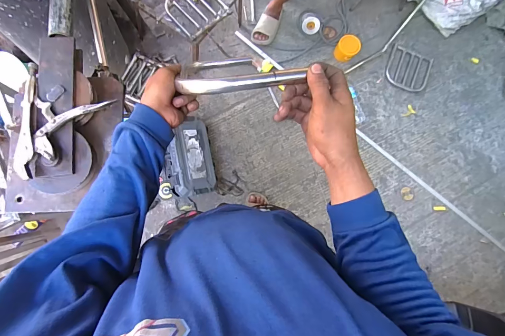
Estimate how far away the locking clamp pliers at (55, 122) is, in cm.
55.2
